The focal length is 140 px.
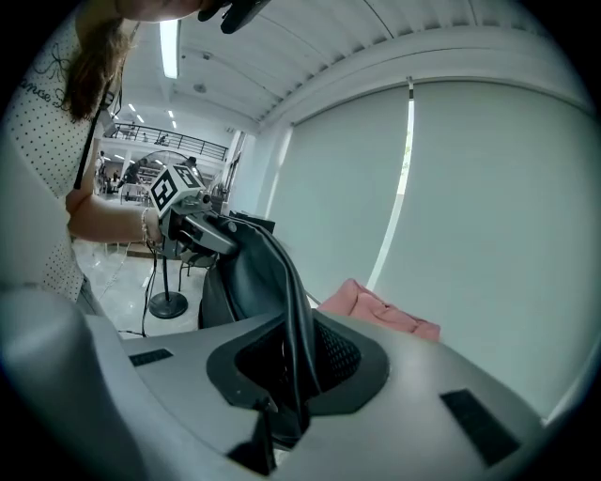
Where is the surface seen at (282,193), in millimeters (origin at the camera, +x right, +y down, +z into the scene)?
(-244, -582, 1722)

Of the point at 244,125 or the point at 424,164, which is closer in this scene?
the point at 424,164

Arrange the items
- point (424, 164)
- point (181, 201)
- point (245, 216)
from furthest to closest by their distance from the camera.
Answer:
point (245, 216)
point (424, 164)
point (181, 201)

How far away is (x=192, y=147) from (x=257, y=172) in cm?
614.5

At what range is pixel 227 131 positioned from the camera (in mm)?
5302

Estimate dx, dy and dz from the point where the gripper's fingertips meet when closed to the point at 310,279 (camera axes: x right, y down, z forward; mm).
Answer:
(85, 306, 1146)

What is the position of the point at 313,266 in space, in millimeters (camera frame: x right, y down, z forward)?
(101, 235, 1237)

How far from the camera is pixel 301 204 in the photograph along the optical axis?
141.6cm

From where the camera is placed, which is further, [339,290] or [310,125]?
[310,125]

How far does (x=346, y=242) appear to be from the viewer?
1.01 meters

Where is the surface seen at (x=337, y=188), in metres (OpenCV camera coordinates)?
(0.289, -0.414, 1.094)

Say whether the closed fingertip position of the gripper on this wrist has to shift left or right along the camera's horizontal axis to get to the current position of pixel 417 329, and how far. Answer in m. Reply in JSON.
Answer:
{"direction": "right", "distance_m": 0.543}

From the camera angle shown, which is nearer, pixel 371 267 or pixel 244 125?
pixel 371 267

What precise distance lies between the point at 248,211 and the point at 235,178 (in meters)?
1.63

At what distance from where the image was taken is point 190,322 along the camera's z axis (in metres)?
0.91

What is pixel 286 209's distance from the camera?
63.34 inches

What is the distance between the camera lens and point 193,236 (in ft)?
0.63

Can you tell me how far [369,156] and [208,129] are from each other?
7559mm

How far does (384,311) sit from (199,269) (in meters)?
2.18

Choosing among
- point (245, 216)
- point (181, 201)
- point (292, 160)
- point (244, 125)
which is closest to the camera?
point (181, 201)

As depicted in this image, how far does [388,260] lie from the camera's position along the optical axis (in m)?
0.78

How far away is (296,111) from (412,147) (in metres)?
1.49

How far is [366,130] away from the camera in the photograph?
890 mm

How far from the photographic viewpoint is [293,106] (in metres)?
1.38

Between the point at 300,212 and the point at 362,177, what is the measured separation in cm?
68.1

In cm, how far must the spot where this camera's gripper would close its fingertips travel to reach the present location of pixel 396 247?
85.2

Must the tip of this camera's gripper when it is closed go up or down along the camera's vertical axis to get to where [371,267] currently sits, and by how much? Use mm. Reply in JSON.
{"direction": "down", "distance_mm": 124}
